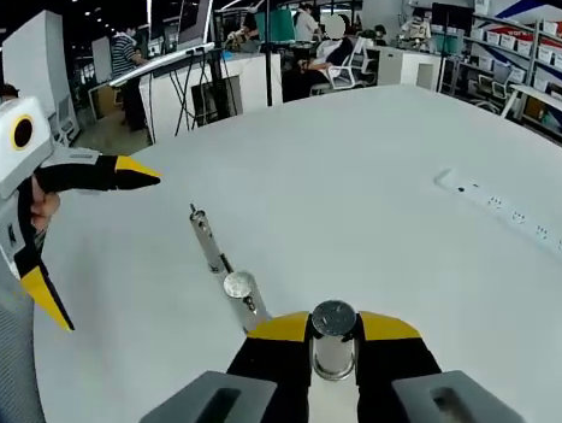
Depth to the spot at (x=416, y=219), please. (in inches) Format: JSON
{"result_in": 10.1}

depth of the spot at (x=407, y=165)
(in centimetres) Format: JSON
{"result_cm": 34.8}

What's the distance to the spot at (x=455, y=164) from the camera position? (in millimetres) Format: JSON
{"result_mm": 343}

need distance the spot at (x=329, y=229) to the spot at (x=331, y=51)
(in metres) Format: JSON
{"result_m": 2.391}

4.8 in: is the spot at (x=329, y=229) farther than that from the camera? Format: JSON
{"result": true}

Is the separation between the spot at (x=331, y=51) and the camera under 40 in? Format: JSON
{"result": false}

